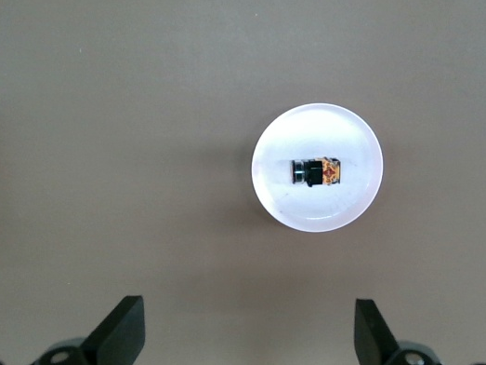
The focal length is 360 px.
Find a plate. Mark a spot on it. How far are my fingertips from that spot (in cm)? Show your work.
Where the fingertips would meet: pixel (252, 307), depth ≈ 16.4 cm
Plate: pixel (312, 130), depth ≈ 51.1 cm
Ahead = object depth - fingertip depth = 51.1 - 16.4 = 34.7 cm
Right of the fingertips ≈ 6.2 cm
Down from the fingertips ≈ -12.4 cm
Total distance = sqrt(ahead^2 + right^2 + down^2) = sqrt(34.7^2 + 6.2^2 + (-12.4)^2) = 37.4 cm
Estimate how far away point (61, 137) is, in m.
0.507
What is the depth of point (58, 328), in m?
0.573
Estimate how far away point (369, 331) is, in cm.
12.4
